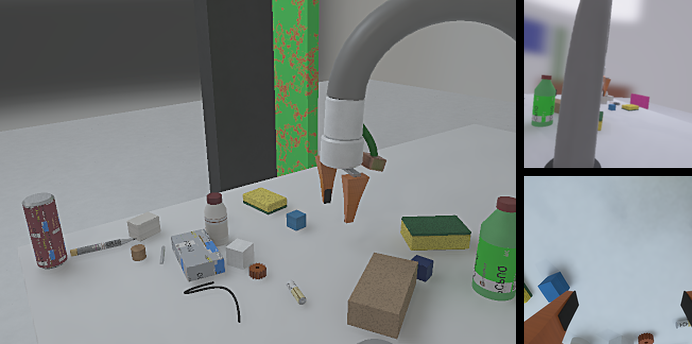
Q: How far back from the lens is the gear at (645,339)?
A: roughly 20.2 cm
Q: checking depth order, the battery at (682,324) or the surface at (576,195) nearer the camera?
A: the surface at (576,195)
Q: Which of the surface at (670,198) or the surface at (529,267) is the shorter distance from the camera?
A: the surface at (670,198)
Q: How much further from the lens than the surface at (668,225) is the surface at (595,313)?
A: roughly 7.1 cm
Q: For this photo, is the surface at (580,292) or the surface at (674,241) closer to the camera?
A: the surface at (674,241)
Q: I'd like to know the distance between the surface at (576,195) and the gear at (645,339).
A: roughly 25.7 cm
